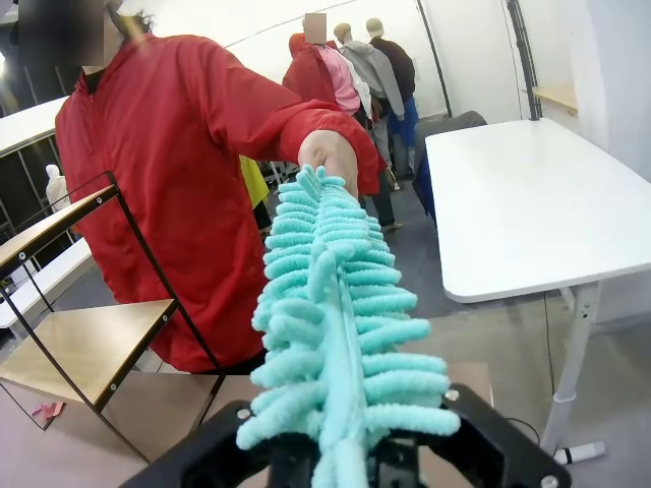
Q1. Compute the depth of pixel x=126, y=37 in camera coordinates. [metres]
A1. 0.573

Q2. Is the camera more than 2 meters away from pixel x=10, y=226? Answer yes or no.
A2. Yes.

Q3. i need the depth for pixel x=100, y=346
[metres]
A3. 0.432

